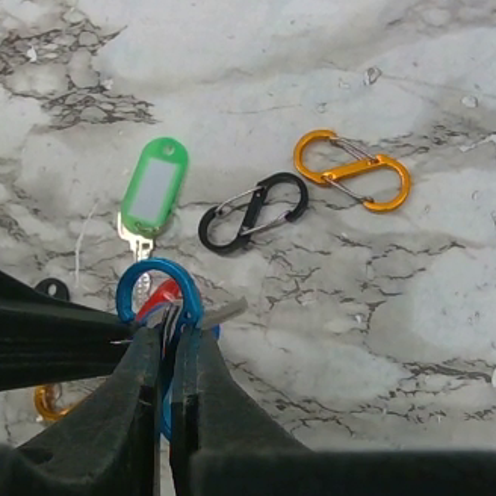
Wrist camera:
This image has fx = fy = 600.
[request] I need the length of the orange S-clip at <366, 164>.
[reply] 5.0cm
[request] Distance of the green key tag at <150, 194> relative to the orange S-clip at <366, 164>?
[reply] 9.8cm
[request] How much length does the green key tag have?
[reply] 4.8cm
